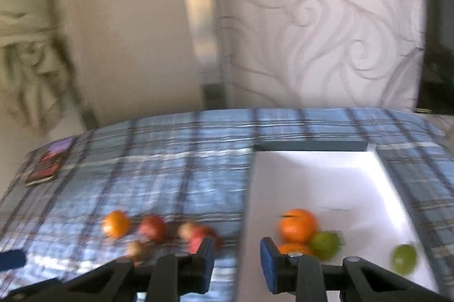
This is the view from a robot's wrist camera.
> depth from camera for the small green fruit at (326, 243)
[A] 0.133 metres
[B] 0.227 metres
B
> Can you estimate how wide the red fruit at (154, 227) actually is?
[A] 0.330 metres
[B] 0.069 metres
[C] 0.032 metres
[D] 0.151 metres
C
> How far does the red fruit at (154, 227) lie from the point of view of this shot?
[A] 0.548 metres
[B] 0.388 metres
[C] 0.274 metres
C
